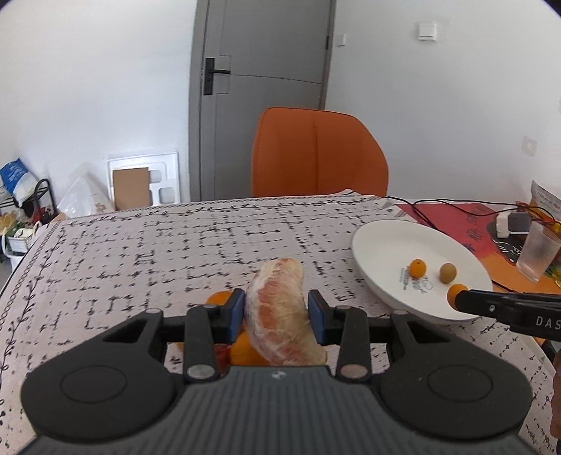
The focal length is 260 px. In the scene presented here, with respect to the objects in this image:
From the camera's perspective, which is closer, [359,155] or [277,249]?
[277,249]

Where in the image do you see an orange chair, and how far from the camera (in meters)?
[317, 154], 0.779 meters

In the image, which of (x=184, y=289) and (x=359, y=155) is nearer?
(x=184, y=289)

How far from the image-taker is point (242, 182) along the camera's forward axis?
1697 mm

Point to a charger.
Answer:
(510, 224)

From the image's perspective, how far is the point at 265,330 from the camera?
0.118 metres

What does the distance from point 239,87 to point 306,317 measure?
1579 mm

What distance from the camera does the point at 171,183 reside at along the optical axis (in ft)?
4.997

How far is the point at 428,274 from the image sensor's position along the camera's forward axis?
1.029 ft

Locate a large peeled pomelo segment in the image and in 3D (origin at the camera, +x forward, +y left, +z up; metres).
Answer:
(281, 308), at (0.124, -0.001, -0.037)

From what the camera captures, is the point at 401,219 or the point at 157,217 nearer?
the point at 157,217

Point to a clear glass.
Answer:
(538,256)

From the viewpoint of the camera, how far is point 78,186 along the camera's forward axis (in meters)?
1.175

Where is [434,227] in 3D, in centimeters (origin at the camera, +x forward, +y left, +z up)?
(44.3, -30.3, 1.2)

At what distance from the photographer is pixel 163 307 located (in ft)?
0.761

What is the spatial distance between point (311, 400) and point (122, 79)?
1692 millimetres

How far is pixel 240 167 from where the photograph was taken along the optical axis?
1.641 m

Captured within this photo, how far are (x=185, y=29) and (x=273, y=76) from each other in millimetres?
631

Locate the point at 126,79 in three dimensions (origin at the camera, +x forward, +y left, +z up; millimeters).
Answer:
(1130, 881, 897)

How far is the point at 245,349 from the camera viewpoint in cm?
17.8

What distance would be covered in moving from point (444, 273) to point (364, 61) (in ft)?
4.406
